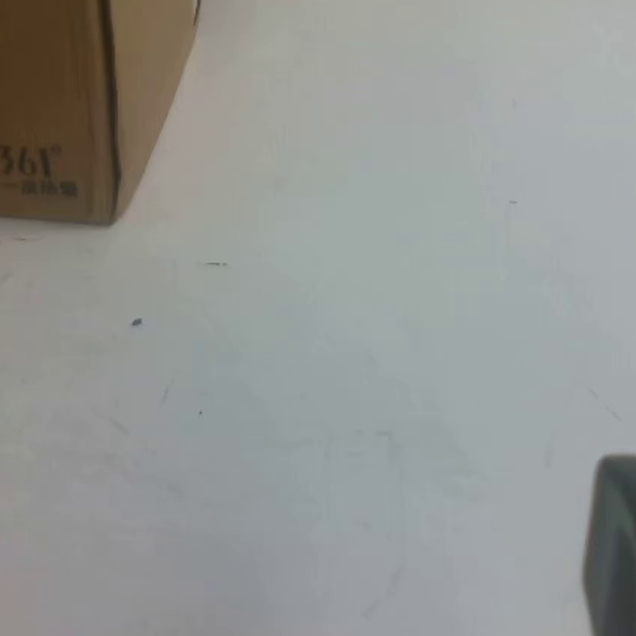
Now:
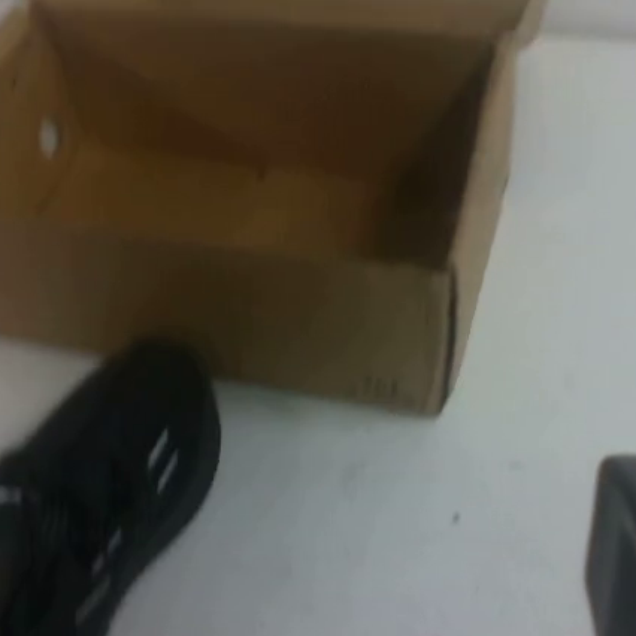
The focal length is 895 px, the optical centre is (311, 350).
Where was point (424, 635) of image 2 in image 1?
[82, 442]
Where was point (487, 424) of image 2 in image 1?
[177, 232]
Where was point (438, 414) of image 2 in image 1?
[112, 222]
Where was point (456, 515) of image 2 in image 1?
[134, 316]
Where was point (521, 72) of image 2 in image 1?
out of view
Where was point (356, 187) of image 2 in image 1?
hidden
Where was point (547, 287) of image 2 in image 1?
[248, 119]
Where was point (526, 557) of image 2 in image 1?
[228, 351]
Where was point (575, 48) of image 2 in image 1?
out of view
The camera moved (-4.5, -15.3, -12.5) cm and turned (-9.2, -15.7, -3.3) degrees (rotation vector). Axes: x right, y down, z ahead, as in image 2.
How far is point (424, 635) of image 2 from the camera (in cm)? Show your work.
In image 1: (82, 442)
Lens distortion: small
Without the rotation = (82, 442) rotated by (9.2, 15.7, 3.3) degrees = (332, 291)
Shift in y = 291 - 635 = -344 px
Pixels from centre = 291 - 350 = -59 px
Depth = (focal length * move down - pixels from centre * move ahead) / shift = (895 * (-15.3) - (-59) * (-12.5)) / (-344) = (-13693.5 - 737.5) / (-344) = -14431 / (-344) = 42.0 cm
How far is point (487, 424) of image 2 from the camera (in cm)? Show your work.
In image 1: (177, 232)
Lens distortion: small
Without the rotation = (177, 232) rotated by (9.2, 15.7, 3.3) degrees = (435, 80)
Shift in y = 80 - 424 = -344 px
Pixels from centre = 80 - 350 = -270 px
Depth = (focal length * move down - pixels from centre * move ahead) / shift = (895 * (-15.3) - (-270) * (-12.5)) / (-344) = (-13693.5 - 3375) / (-344) = -17068.5 / (-344) = 49.6 cm
